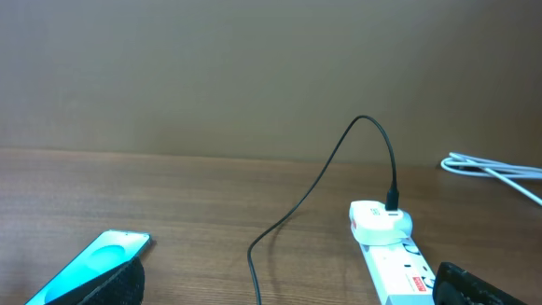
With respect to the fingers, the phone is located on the left.
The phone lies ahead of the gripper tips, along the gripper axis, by 224 mm.
